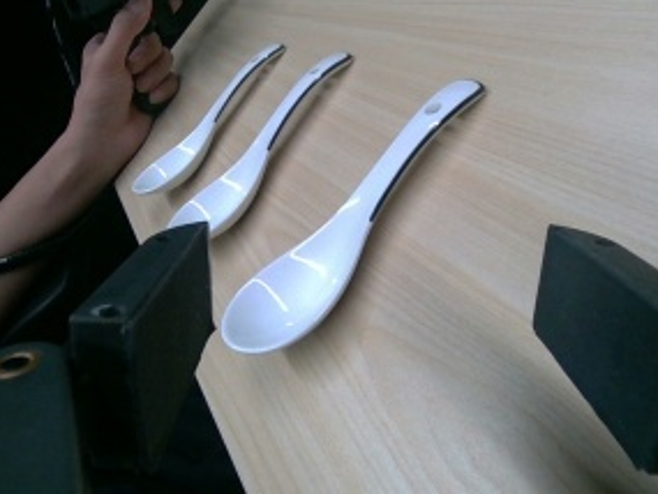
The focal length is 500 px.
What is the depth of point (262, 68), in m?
0.339
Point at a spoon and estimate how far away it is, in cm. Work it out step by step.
Position in the image: (172, 169)
Endpoints: (148, 192), (283, 50)
Span in the image = sqrt((283 - 148)^2 + (192 - 50)^2) = 196 px
Real span ≈ 12.7 cm
Distance = focal length * real span / span in the image = 500 * 12.7 / 196 = 32.4 cm
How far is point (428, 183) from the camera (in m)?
0.187
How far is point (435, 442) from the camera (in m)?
0.138
